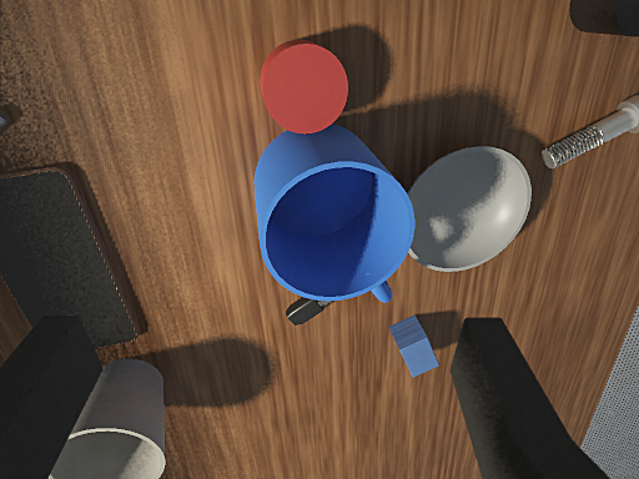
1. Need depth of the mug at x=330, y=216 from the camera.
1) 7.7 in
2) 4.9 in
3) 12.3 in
3) 12.3 in
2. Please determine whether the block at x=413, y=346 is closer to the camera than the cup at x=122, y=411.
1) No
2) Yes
1) No
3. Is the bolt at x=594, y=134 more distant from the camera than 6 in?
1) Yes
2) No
1) Yes
